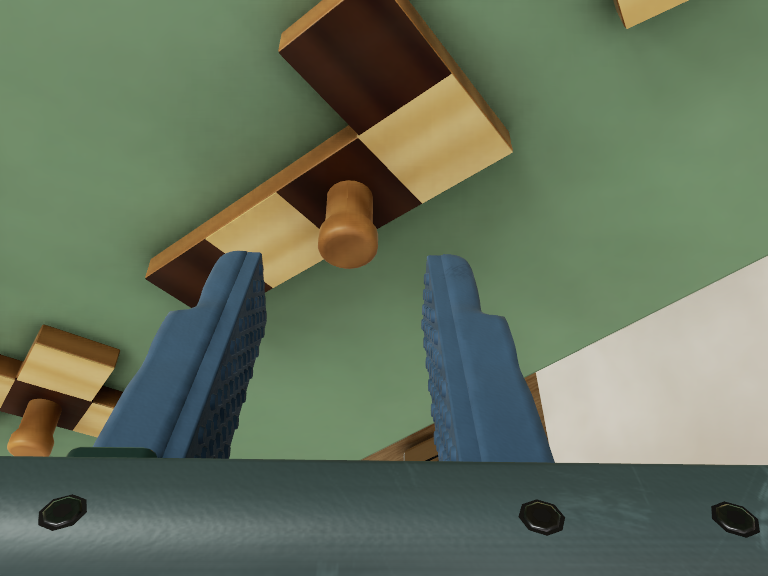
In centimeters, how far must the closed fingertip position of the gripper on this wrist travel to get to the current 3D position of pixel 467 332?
4.7

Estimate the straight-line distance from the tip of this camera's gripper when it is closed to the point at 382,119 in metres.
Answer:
0.044

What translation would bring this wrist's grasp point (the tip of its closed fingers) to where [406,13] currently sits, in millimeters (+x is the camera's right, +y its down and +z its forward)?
(15, -61, -18)

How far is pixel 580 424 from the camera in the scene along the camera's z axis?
124.5 centimetres

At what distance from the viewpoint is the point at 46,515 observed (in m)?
0.068

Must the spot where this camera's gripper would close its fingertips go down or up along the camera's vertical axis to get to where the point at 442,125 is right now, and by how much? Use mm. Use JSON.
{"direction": "up", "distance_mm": 42}

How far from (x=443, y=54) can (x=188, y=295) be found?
116mm

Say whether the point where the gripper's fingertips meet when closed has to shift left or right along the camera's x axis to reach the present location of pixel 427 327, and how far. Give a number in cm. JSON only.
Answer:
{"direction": "right", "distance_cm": 2.0}

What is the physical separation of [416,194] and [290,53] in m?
0.053

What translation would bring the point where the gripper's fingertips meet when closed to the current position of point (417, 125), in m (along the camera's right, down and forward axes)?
(0.018, -0.042, 0.004)

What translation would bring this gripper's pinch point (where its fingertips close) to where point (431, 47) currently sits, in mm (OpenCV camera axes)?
(21, -56, -12)

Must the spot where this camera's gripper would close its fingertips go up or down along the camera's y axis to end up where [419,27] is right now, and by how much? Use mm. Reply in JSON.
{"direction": "up", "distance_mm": 59}

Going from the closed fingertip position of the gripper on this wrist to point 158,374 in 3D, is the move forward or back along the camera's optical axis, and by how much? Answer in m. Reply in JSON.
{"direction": "back", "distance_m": 0.052}

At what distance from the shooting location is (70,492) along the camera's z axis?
71 millimetres

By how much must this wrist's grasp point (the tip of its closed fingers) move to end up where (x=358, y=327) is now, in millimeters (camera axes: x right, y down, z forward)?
(0, 15, 83)

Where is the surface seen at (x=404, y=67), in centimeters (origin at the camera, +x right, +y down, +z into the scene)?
(0.5, -5.2, 15.5)

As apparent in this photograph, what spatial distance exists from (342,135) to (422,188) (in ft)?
0.087

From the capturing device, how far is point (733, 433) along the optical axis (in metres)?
1.027

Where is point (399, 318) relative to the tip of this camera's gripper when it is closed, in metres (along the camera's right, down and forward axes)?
(0.015, 0.011, 0.079)

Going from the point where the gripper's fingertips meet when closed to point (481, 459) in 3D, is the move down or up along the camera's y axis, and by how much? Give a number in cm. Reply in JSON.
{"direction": "down", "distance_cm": 2.5}
